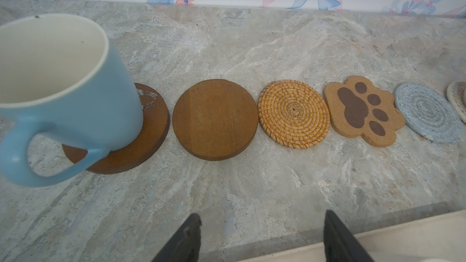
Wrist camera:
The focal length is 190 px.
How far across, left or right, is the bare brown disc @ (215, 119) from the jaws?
left 5.3 centimetres
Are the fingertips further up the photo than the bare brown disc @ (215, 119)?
no
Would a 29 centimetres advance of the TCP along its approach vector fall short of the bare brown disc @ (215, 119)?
no
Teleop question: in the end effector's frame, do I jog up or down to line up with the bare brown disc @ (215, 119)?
down
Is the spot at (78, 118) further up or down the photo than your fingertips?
up
